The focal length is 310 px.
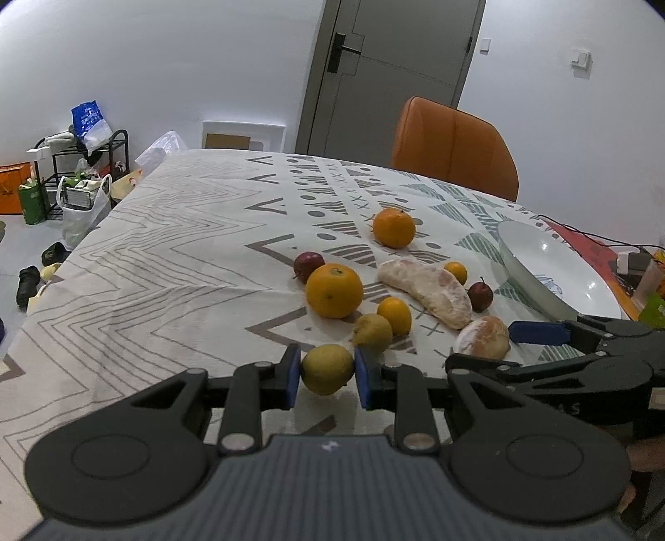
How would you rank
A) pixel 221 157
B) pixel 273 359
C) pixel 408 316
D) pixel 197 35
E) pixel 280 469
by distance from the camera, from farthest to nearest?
pixel 197 35 → pixel 221 157 → pixel 408 316 → pixel 273 359 → pixel 280 469

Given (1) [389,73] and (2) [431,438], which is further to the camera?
(1) [389,73]

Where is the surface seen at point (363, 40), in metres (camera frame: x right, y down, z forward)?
(0.181, -1.255, 1.277)

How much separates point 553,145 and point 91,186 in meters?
2.087

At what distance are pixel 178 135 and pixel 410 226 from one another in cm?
152.2

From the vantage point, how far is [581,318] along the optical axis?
18.5 cm

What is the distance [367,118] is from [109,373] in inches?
68.72

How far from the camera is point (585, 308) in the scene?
30.1 centimetres

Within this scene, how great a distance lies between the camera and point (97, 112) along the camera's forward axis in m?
1.167

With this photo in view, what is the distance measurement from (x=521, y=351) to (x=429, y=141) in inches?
26.96

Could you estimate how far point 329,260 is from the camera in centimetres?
26.3

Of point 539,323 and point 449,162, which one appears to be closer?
point 539,323

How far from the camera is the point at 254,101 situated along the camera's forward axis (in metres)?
1.420

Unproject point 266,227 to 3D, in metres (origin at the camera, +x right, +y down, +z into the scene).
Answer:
(-0.059, -0.047, 0.284)

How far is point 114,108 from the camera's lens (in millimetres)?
1235

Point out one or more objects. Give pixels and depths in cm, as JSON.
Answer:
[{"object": "patterned tablecloth", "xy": [174, 258], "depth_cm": 22.2}, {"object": "small orange", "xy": [395, 315], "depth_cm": 20.7}, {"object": "yellow-green pear", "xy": [327, 368], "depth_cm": 12.9}]

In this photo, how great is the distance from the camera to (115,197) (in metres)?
1.272

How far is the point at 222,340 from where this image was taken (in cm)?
17.6
